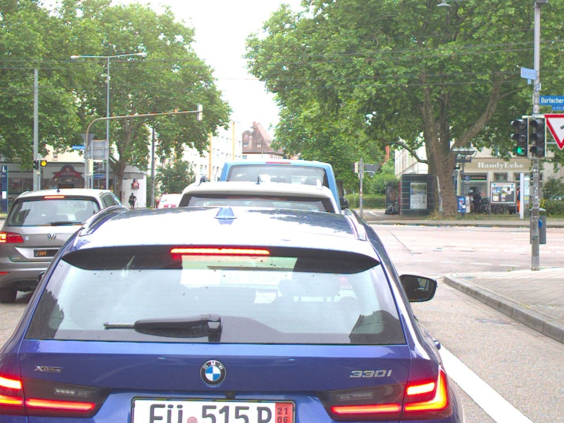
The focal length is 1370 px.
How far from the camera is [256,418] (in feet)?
14.3

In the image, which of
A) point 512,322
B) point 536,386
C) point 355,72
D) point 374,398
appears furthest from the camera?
point 355,72

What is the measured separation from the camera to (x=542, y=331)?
16.0 m

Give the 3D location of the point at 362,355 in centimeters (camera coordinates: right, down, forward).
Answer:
(25, 45, 428)

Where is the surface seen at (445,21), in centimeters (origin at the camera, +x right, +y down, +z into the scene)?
(910, -1053, 7632)

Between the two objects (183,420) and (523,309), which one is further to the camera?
(523,309)

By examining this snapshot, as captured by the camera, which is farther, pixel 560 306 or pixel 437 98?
pixel 437 98

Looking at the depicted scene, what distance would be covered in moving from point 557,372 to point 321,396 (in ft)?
26.5

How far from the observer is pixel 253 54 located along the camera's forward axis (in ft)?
245

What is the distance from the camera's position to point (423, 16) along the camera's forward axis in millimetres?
68751

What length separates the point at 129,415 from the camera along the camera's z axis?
4376mm

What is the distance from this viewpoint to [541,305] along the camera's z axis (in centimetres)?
1804

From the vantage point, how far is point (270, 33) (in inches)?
2912

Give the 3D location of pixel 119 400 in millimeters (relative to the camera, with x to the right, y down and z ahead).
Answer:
(-508, 588, 4300)

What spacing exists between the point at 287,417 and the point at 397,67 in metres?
64.9

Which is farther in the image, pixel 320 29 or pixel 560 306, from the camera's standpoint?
pixel 320 29

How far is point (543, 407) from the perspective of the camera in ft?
32.9

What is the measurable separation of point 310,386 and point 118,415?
0.62m

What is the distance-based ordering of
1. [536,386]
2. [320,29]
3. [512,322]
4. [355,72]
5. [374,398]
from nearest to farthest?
[374,398]
[536,386]
[512,322]
[355,72]
[320,29]

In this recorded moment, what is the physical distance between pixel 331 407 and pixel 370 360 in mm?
218

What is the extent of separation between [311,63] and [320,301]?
67933 millimetres

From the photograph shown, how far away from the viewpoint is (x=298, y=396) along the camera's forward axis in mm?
4279

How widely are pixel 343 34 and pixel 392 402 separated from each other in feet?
213
